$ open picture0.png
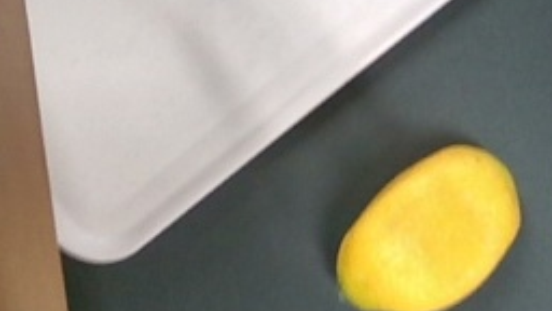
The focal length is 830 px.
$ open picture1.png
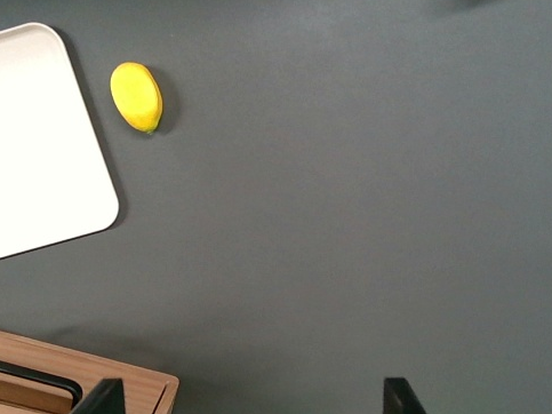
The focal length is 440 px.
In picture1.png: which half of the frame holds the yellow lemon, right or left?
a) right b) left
b
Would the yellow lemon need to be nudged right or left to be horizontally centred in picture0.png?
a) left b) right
a
